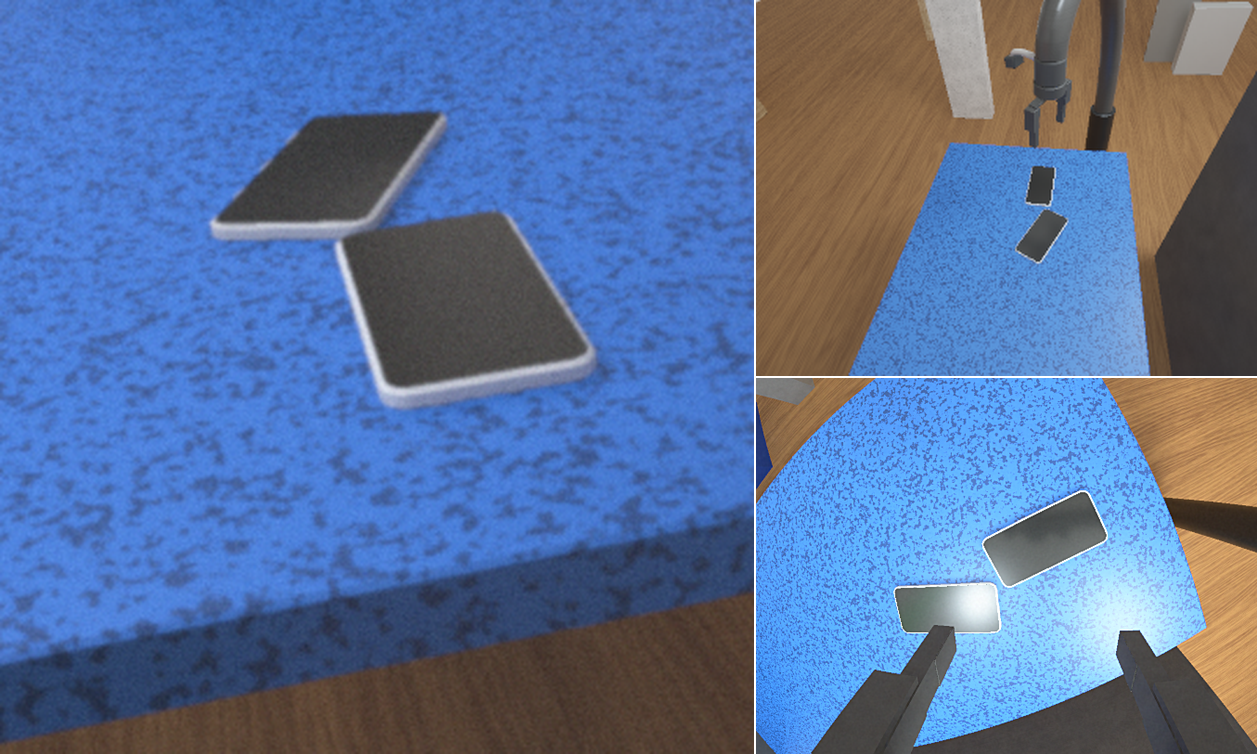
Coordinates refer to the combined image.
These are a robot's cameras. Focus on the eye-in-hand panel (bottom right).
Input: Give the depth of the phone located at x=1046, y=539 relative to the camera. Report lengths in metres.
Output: Approximately 0.364 m.
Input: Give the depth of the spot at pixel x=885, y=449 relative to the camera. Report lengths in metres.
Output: Approximately 0.362 m.
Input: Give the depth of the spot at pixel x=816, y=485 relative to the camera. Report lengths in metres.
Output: Approximately 0.387 m.
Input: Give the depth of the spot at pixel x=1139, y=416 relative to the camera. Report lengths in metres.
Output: Approximately 0.854 m.
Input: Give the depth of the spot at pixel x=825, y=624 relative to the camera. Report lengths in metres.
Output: Approximately 0.452 m.
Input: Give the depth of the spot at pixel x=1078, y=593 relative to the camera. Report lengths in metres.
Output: Approximately 0.387 m.
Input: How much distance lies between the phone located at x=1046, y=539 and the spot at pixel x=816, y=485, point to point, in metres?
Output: ~0.381 m
